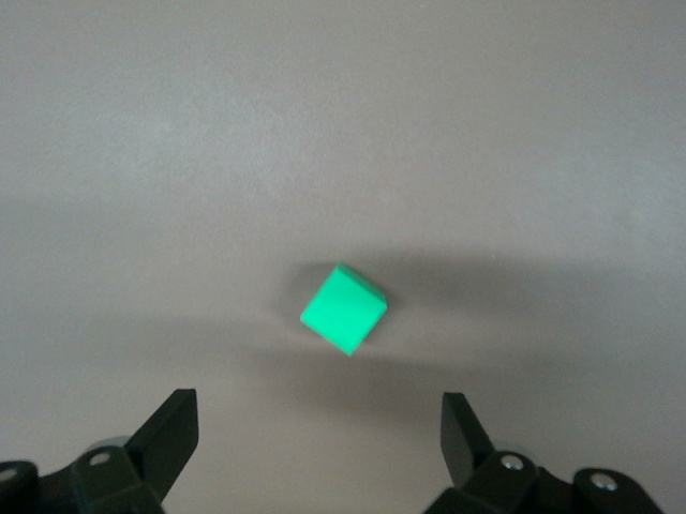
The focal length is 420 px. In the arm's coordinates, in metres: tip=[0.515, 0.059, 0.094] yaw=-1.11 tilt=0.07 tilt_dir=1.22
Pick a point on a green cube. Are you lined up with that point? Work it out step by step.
Green cube: pixel (343, 308)
Going straight down, the gripper lands at: (338, 355)
Offset right in the image: about 0.006 m
Offset up in the image: about 0.034 m
Image right, in the arm's axes = (cos(yaw), sin(yaw)) = (cos(-1.11), sin(-1.11)) = (0.445, -0.896)
Image up, in the arm's axes = (-sin(yaw), cos(yaw)) = (0.896, 0.445)
Move = offset right * image right + offset up * image up = 0.006 * (0.445, -0.896) + 0.034 * (0.896, 0.445) = (0.033, 0.010) m
New position = tip + move = (0.515, 0.059) + (0.033, 0.010) = (0.548, 0.069) m
Length of the move = sqrt(0.033^2 + 0.010^2) = 0.034 m
Lined up (within 0.02 m)? 0.034 >= 0.02, so no
